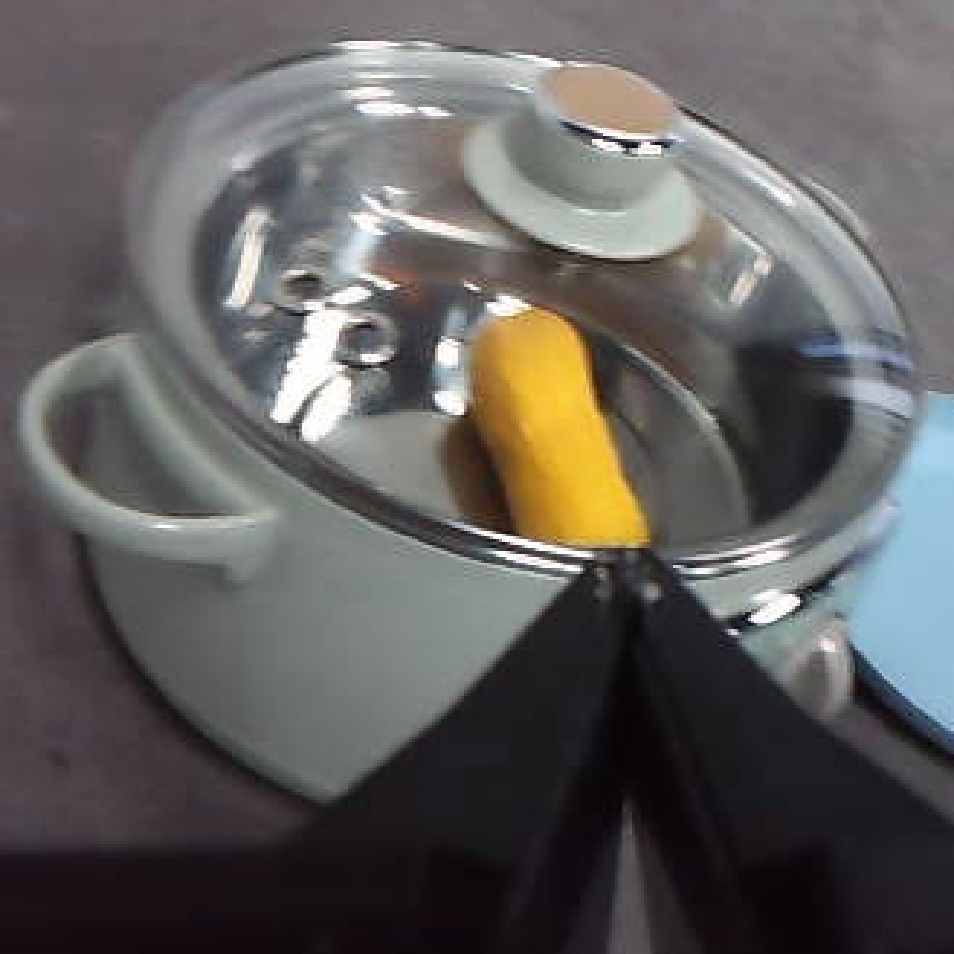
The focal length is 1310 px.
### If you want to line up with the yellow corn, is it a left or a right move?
left

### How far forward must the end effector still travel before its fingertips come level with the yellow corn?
about 26.6 centimeters

